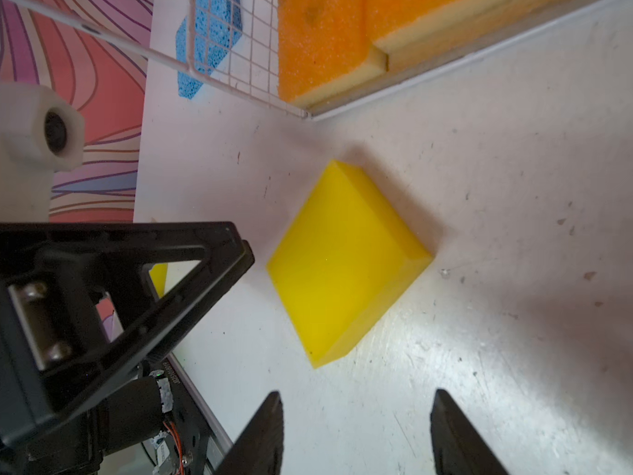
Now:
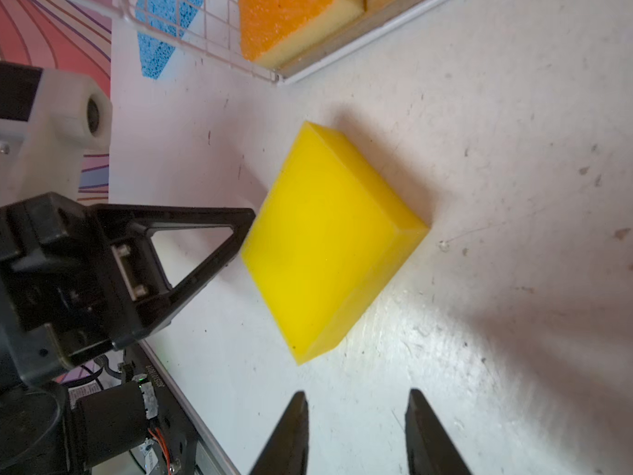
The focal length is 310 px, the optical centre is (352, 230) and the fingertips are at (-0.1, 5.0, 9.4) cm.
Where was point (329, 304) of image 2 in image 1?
[345, 317]
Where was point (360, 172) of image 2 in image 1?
[377, 207]
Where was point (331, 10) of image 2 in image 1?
[359, 70]
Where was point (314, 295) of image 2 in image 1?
[332, 308]
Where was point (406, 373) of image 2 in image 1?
[408, 381]
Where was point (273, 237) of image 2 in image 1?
[296, 255]
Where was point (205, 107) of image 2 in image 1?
[236, 130]
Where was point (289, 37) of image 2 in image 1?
[320, 86]
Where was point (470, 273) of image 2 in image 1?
[466, 298]
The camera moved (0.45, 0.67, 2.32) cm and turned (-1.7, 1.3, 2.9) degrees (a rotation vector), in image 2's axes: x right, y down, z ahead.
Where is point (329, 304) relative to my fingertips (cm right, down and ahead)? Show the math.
Match in image 1: (345, 317)
Lens distortion: small
Without the rotation = (345, 317) rotated by (1.7, -1.3, -2.9) degrees = (342, 308)
Shift in x = 342 − 329 = 13 px
Pixels from centre = 342 − 352 = -10 px
Depth = (focal length × move right − pixels from centre × move ahead) ÷ shift = (310 × 0.45 − (-10) × 2.32) ÷ 13 = (139.5 − (-23.2)) ÷ 13 = 162.7 ÷ 13 = 12.5 cm
Right of the camera ≈ -0.9 cm
Down from the camera ≈ 2.8 cm
Offset = (right, down, depth) − fingertips = (-0.9, 2.8, 12.5) − (-0.1, 5.0, 9.4) = (-0.8, -2.2, 3.1) cm
Is that point where the fingertips would close? no
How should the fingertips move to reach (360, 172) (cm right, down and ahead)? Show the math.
Match in image 1: (377, 207)
Lens distortion: small, but non-square pixels can throw off triangulation
Depth by eye ≈ 13.2 cm
Right of the camera ≈ 0.4 cm
Down from the camera ≈ -2.3 cm
Offset = (right, down, depth) − fingertips = (0.4, -2.3, 13.2) − (-0.1, 5.0, 9.4) = (0.5, -7.3, 3.8) cm
Is that point where the fingertips would close? no
